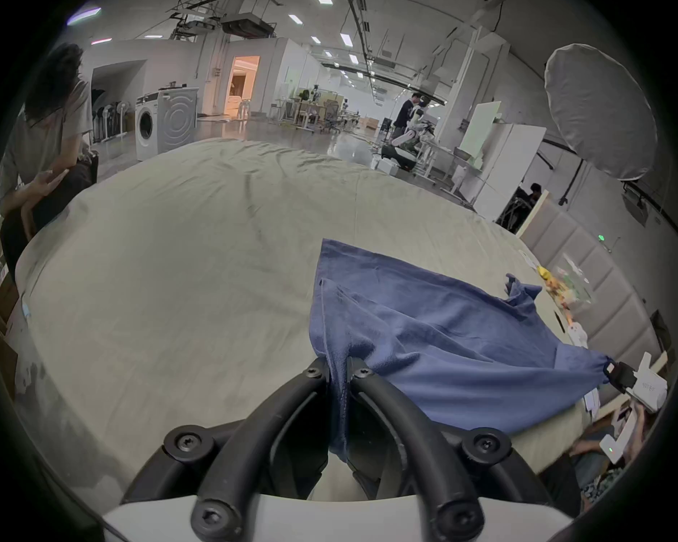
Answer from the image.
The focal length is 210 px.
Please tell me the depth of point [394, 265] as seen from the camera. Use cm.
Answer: 34.3
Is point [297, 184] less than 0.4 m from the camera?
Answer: Nope
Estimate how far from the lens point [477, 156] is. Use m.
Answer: 2.711
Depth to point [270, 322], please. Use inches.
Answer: 9.0
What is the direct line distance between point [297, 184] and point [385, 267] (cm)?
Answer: 34.7
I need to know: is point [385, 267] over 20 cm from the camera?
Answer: Yep
